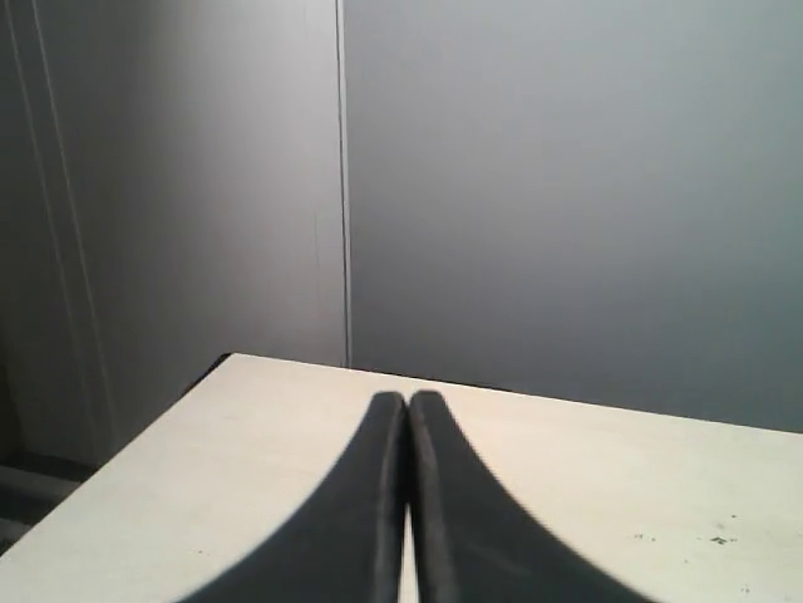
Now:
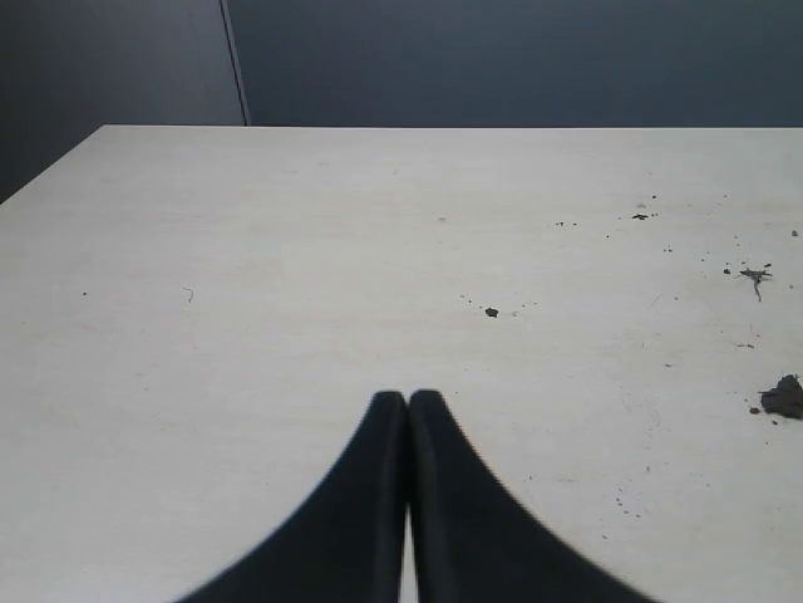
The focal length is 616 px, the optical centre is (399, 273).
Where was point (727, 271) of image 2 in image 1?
out of view
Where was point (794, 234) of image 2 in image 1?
out of view
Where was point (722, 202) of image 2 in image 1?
[801, 534]
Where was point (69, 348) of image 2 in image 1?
out of view
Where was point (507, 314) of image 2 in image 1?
out of view
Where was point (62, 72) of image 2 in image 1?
[201, 287]
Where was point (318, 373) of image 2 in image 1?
out of view
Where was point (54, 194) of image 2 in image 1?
[184, 428]
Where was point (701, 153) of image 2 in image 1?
[782, 466]
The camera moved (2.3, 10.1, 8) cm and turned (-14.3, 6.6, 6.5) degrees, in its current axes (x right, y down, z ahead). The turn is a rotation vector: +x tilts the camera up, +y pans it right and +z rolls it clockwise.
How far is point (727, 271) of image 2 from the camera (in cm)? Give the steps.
Match in image 1: out of view, so can't triangulate
Depth ≈ 43.3 cm
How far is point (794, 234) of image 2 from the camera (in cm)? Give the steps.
Match in image 1: out of view, so can't triangulate
Depth ≈ 46.9 cm
